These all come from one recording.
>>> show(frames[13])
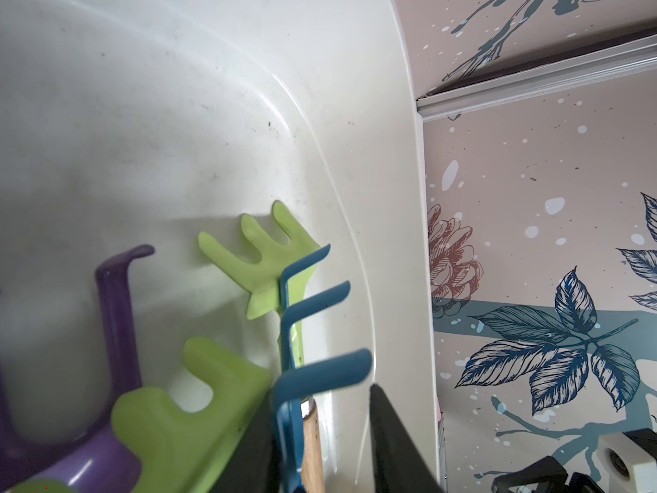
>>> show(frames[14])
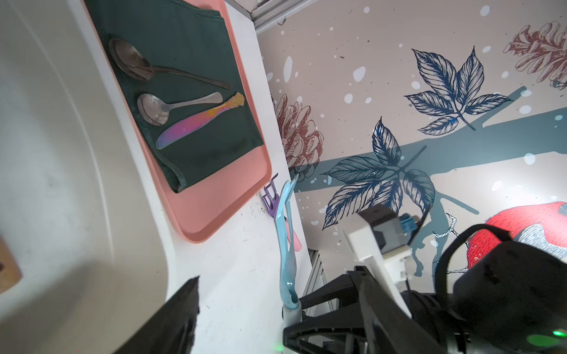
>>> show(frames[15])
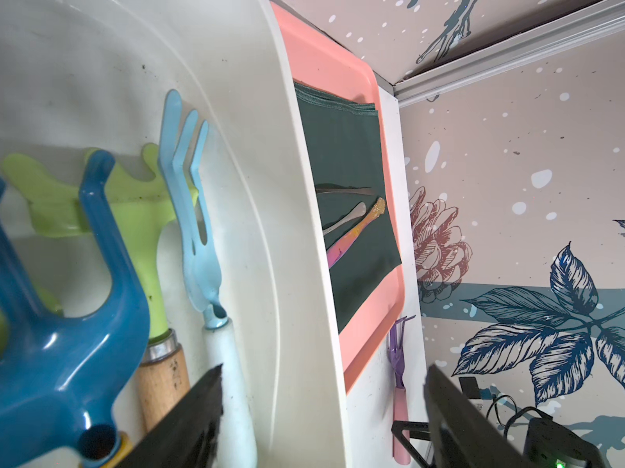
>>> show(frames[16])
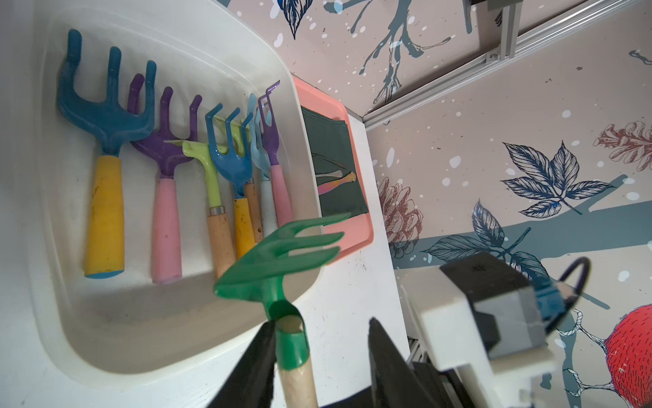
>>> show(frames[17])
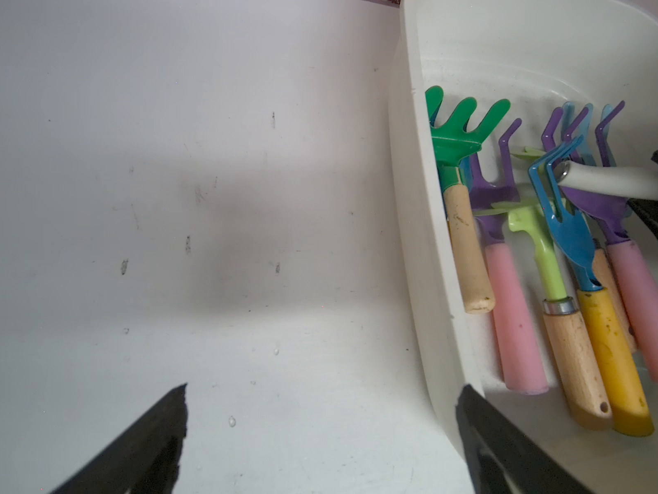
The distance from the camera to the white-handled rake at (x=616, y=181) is 21.3 centimetres.
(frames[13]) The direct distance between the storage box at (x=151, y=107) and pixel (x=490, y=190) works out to 65.8 centimetres.
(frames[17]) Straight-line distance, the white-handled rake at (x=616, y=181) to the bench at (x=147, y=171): 34.9 centimetres.
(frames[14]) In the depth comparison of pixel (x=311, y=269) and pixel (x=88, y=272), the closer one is pixel (x=88, y=272).
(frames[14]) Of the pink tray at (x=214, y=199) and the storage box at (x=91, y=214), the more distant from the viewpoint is the pink tray.
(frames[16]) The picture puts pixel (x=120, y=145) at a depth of 22.7 centimetres.
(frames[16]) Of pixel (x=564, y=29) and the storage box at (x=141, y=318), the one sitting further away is pixel (x=564, y=29).
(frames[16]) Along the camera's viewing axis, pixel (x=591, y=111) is 53.2 centimetres out.
